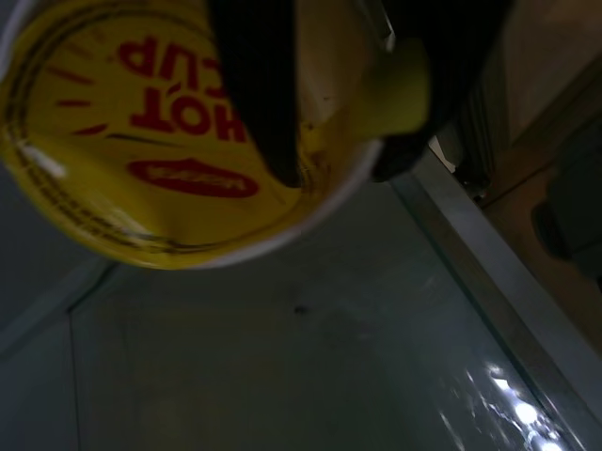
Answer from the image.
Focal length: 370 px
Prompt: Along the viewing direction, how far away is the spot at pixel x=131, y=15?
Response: 10.8 cm

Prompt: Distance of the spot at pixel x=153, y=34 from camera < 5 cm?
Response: No

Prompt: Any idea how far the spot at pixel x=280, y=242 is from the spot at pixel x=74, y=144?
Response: 6.2 cm

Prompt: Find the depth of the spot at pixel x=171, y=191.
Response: 10.9 cm

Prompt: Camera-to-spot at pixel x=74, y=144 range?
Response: 10.0 cm

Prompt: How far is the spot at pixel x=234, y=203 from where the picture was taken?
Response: 11.5 cm

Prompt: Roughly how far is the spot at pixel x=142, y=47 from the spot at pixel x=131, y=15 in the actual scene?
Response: 0.9 cm

